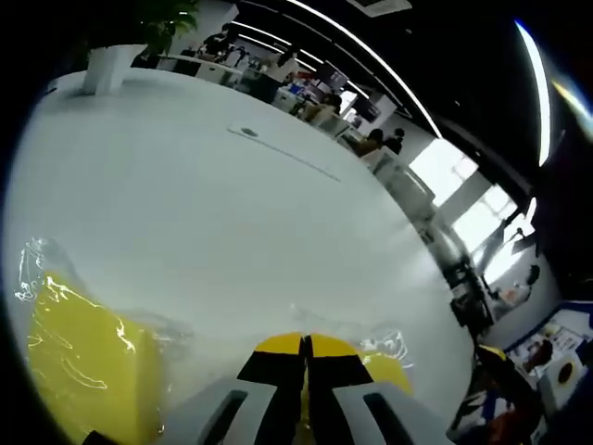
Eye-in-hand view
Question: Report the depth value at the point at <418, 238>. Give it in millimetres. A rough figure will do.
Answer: 644 mm or so.

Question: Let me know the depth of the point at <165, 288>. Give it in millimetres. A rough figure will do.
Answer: Roughly 101 mm from the viewpoint.

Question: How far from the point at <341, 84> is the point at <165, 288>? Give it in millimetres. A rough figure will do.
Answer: That's roughly 3629 mm.

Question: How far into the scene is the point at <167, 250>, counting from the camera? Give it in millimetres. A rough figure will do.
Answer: The depth is 117 mm.

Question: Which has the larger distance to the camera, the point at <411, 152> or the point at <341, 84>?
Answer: The point at <411, 152>, I'd say.

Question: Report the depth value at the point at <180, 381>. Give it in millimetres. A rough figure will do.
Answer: About 71 mm from the camera.

